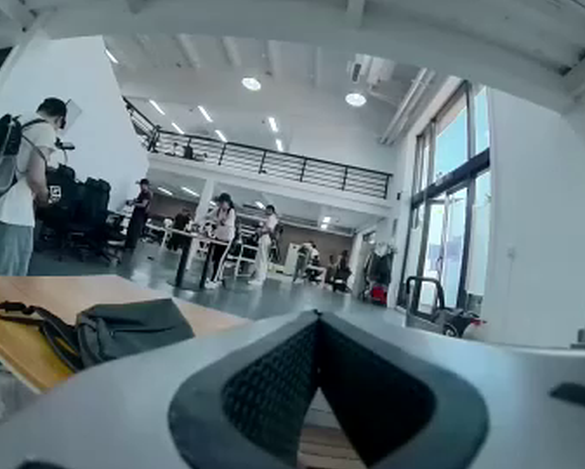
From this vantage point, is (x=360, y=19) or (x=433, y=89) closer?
(x=360, y=19)

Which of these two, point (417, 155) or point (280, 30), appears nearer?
point (280, 30)

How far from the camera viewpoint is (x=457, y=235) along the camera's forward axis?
3.80 m

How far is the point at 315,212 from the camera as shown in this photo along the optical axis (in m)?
6.72

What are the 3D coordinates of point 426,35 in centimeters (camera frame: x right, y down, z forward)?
(95.8, -139.9, 138.2)

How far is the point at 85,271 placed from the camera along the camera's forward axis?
2.74m

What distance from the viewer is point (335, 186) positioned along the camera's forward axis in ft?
20.93

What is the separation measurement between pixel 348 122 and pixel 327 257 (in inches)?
142.50

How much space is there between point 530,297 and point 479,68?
1991 millimetres

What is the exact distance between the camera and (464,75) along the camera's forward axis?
1.47m

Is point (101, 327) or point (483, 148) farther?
point (483, 148)

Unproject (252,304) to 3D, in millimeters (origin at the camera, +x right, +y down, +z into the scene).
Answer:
(-574, 1017, 3801)

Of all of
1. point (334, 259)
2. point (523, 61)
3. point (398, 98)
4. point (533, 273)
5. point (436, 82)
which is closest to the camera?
point (523, 61)

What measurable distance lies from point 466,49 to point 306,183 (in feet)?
16.60

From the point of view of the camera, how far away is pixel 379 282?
5.87 m

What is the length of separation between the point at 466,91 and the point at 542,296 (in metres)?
3.79

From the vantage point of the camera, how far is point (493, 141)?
8.229 ft

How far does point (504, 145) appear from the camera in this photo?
2.31m

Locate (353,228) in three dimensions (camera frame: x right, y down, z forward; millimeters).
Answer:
(1579, -134, 6735)

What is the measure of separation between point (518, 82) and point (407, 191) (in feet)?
14.66

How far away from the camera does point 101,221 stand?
3625 mm

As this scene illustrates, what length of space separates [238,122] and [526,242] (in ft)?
22.75

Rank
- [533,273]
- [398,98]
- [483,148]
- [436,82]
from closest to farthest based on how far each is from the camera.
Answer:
[533,273] < [483,148] < [436,82] < [398,98]
